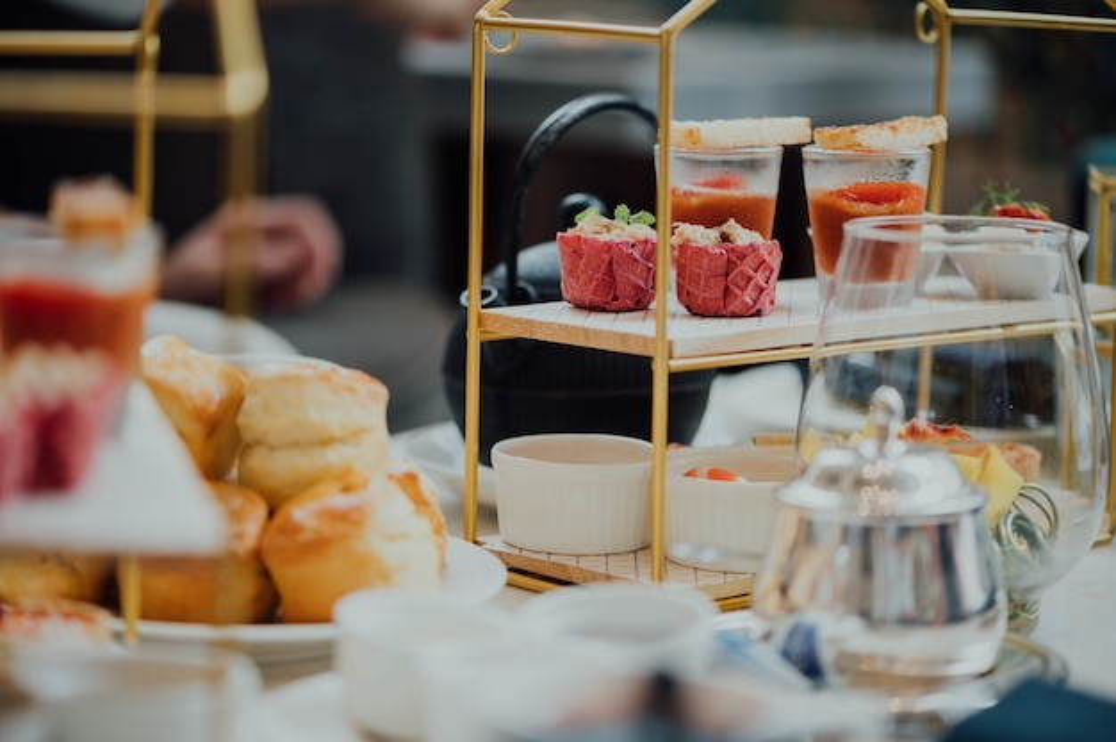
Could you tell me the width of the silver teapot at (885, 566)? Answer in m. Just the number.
0.092
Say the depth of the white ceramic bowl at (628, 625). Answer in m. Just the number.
0.920
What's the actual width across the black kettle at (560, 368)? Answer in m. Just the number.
0.155
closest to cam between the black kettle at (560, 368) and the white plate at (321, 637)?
white plate
